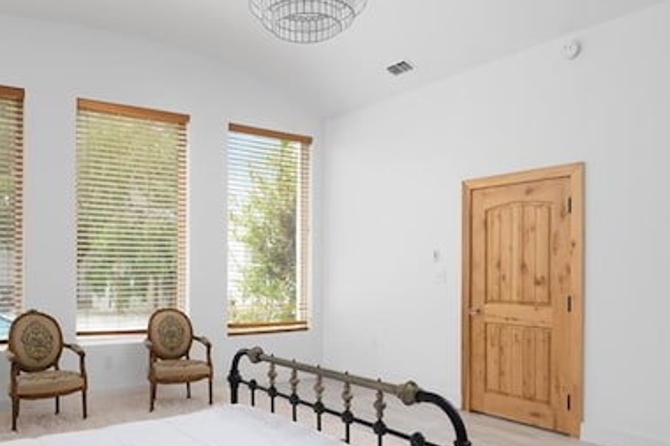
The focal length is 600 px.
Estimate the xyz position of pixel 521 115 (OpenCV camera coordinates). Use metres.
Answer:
(1.50, -0.86, 5.13)

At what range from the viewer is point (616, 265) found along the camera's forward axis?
4461 mm

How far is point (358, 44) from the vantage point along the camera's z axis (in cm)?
544

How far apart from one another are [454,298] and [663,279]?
175 centimetres

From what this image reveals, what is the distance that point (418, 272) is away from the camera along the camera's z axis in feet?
19.3

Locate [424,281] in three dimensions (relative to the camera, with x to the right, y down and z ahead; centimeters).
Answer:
(84, 57, 581)

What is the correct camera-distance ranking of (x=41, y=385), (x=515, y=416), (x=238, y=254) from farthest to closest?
(x=238, y=254), (x=515, y=416), (x=41, y=385)

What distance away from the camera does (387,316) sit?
6.13 metres

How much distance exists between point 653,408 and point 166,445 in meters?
3.46

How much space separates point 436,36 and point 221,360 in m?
3.65

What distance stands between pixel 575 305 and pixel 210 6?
3750mm

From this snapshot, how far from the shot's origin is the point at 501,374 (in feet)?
16.7

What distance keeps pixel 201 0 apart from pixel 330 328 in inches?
146

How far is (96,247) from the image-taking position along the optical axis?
17.5 feet

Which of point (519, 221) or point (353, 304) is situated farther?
point (353, 304)

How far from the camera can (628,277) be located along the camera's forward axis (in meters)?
4.39

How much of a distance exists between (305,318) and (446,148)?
251 centimetres

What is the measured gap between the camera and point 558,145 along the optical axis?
487 cm

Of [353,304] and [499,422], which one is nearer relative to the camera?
[499,422]

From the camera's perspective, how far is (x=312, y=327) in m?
6.80

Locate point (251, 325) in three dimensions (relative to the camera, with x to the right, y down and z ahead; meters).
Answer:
(-0.91, 1.11, 6.33)

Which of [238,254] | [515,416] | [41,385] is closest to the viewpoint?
[41,385]

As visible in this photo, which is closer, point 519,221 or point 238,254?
point 519,221
